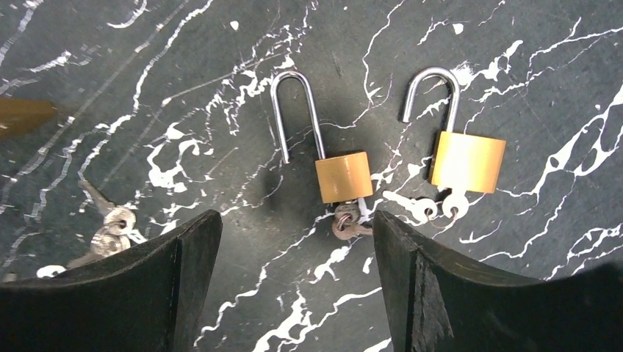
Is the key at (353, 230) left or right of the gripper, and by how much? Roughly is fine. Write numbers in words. right three centimetres
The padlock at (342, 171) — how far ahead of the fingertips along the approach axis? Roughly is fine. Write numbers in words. four centimetres
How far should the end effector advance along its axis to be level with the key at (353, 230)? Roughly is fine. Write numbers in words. two centimetres
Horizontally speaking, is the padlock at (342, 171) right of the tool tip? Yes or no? yes
